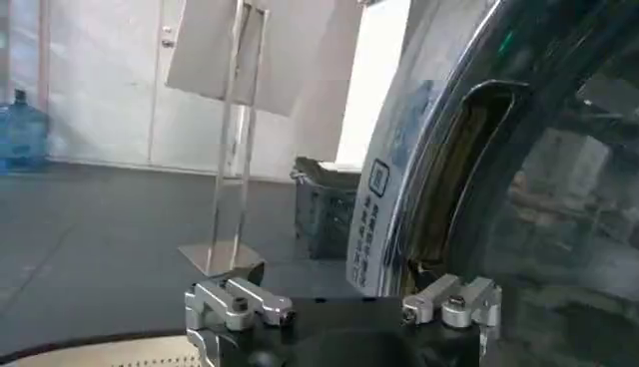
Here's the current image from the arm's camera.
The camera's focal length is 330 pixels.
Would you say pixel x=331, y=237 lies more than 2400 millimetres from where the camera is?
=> no
